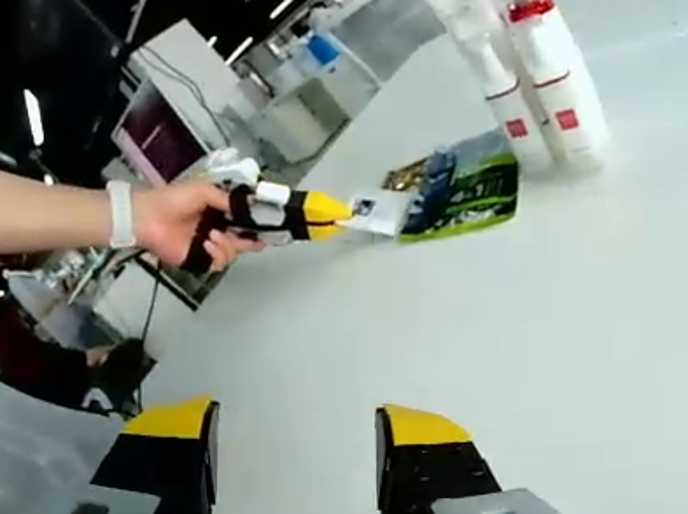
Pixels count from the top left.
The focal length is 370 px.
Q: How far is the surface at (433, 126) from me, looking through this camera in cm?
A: The distance between the lens and the surface at (433, 126) is 48.0 centimetres.
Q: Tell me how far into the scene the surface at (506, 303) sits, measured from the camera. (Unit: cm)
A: The distance from the camera to the surface at (506, 303) is 21.3 centimetres.
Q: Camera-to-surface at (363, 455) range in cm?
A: The image puts the surface at (363, 455) at a depth of 19.6 centimetres.
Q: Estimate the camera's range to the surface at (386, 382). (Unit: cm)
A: The distance from the camera to the surface at (386, 382) is 23.0 centimetres.
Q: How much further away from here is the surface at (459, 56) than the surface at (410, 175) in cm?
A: Subtracting the depth of the surface at (410, 175) from that of the surface at (459, 56) gives 23.7 centimetres.
